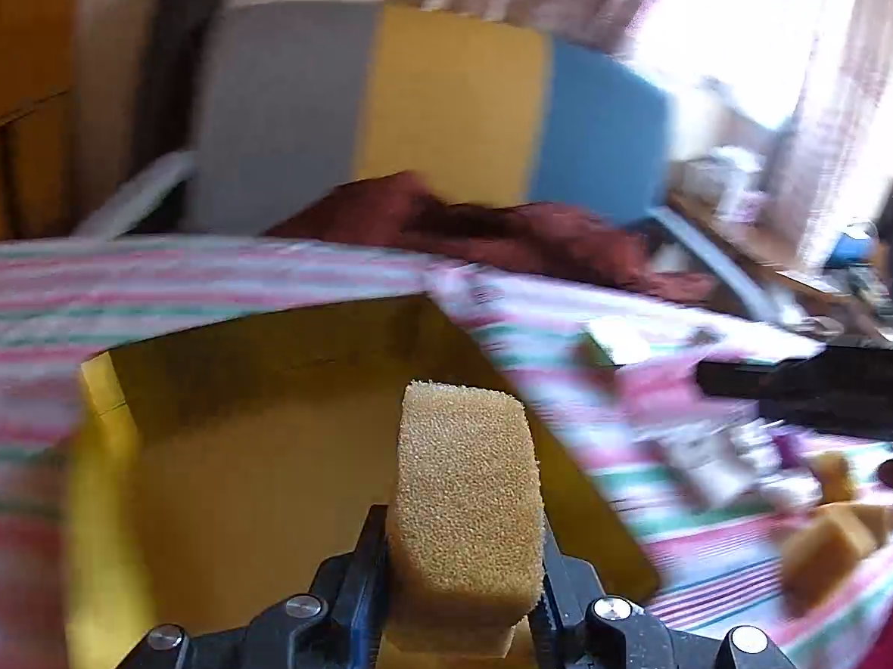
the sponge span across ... 3.3 cm
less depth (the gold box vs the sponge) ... the sponge
